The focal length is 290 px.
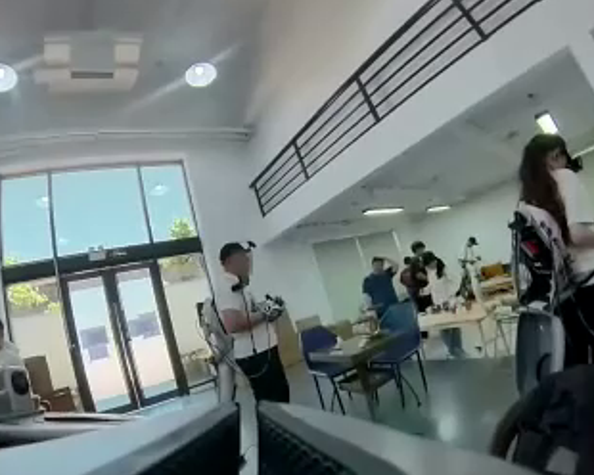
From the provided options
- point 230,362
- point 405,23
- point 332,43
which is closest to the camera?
point 230,362

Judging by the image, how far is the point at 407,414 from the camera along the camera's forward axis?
2041 mm

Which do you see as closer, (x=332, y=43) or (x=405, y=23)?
(x=405, y=23)

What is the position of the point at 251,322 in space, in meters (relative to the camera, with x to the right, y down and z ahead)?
(-0.324, 0.629, 2.026)

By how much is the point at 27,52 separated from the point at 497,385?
646.1 cm

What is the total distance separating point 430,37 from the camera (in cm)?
279.4

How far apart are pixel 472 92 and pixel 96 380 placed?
5.84 meters

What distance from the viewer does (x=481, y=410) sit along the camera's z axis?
5.725 feet

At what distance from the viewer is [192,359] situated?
4144 mm

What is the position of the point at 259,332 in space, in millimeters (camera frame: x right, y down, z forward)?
(-270, 708, 2046)

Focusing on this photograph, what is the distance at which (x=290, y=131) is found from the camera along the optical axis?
4774 millimetres

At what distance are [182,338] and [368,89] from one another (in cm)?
454.6

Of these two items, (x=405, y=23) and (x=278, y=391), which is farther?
(x=405, y=23)

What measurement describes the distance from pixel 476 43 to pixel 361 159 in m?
1.89

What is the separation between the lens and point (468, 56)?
2.46 metres

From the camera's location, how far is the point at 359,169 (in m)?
3.81

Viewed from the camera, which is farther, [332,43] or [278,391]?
[332,43]

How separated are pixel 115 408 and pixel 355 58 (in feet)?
19.70

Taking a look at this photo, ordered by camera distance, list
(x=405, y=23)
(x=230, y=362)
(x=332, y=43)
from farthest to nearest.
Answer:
1. (x=332, y=43)
2. (x=405, y=23)
3. (x=230, y=362)

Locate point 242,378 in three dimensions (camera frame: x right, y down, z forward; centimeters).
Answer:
(-39.0, 105.3, 195.5)

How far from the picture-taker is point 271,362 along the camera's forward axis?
2.02 meters

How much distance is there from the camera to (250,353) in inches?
77.47

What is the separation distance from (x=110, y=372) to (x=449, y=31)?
20.115 ft
